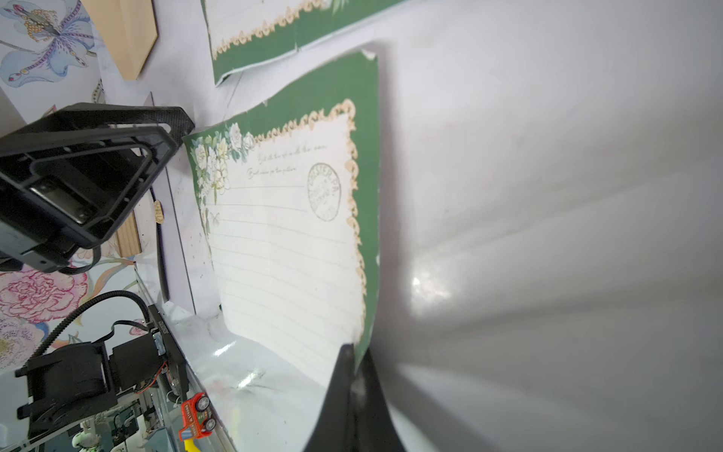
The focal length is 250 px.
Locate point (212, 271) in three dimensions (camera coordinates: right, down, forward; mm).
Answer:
(-113, 41, 203)

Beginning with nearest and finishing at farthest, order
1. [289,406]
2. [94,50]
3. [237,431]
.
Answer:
1. [289,406]
2. [237,431]
3. [94,50]

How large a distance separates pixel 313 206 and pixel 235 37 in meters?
0.09

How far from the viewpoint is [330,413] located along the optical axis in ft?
0.21

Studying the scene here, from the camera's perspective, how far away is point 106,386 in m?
0.34

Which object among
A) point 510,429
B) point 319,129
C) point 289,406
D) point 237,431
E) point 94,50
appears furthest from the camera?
point 94,50

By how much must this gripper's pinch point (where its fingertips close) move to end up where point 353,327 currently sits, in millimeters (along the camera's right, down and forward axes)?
(0, -11, 1)

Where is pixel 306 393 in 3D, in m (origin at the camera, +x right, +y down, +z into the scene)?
(-0.025, 0.087, 0.134)

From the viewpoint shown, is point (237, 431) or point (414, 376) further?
point (237, 431)

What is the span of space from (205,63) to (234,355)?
19.8cm

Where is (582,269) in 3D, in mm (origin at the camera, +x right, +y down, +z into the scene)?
(46, 10, 50)

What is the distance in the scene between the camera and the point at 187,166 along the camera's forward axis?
0.20m

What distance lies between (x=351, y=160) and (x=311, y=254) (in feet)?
0.14

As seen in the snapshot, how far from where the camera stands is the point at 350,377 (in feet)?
0.25

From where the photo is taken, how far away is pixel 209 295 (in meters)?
0.22

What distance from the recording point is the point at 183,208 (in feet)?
0.77

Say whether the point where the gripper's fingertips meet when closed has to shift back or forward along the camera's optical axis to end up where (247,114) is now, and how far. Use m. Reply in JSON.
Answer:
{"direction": "forward", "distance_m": 0.028}

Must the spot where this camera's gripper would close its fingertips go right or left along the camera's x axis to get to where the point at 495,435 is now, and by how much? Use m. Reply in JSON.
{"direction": "right", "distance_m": 0.038}

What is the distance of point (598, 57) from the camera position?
44mm

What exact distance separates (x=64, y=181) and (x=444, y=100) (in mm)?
194

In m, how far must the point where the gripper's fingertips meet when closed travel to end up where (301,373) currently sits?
0.06

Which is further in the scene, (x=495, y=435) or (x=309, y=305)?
(x=309, y=305)

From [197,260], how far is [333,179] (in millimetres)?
201

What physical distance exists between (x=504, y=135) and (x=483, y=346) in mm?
50

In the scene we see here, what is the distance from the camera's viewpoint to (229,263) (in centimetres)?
17.3

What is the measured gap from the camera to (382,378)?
0.310ft

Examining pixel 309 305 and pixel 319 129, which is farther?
pixel 309 305
